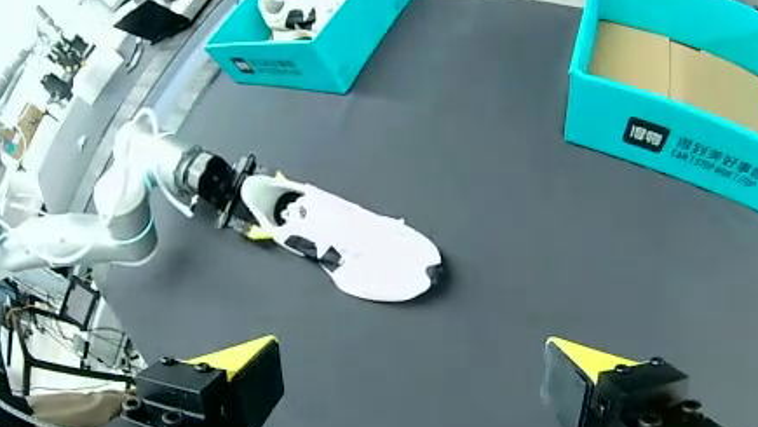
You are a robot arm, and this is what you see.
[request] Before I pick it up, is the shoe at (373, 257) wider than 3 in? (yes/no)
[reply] Yes
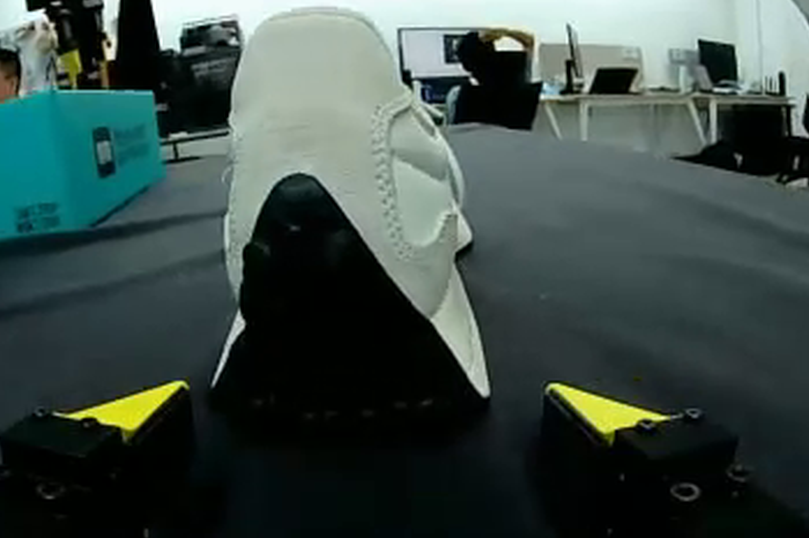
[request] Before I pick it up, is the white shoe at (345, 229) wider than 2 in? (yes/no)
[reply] Yes
